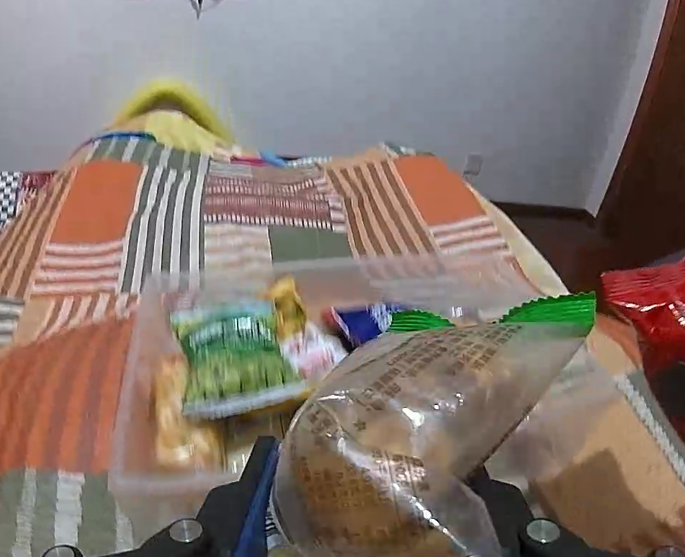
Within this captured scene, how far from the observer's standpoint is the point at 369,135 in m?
1.675

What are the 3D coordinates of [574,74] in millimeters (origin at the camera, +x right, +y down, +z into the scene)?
(1047, -987, 1705)

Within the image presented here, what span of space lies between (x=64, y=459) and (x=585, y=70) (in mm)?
2274

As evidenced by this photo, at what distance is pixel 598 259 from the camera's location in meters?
1.909

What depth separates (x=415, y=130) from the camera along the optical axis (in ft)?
5.620

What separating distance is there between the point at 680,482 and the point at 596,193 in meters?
2.315

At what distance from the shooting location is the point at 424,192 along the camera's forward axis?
701 mm

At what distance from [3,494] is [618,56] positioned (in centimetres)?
249.5

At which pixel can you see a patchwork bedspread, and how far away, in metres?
(78, 272), 0.480 metres

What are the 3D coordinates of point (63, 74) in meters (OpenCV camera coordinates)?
(-0.933, -0.713, 1.158)

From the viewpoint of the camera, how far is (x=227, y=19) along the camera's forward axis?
1259mm

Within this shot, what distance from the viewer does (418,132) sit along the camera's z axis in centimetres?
172.2

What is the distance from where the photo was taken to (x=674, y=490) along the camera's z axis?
0.220 m

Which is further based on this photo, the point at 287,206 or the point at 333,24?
the point at 333,24

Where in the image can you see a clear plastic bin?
(143, 388)

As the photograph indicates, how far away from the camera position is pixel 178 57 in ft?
4.202

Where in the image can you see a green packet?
(237, 359)

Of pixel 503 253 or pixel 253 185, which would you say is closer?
pixel 503 253

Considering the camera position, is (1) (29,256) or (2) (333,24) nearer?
(1) (29,256)

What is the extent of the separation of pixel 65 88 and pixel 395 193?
1249mm
